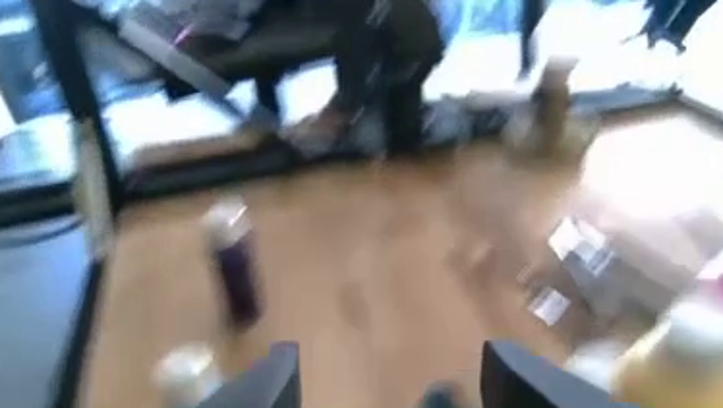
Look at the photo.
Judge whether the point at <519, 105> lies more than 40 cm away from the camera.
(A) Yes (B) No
A

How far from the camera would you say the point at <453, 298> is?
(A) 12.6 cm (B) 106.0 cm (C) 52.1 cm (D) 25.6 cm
C

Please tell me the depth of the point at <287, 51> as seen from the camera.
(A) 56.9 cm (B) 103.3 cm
B

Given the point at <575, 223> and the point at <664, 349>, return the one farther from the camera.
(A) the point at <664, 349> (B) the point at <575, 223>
B

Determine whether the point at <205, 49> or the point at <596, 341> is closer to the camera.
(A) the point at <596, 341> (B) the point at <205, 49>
A

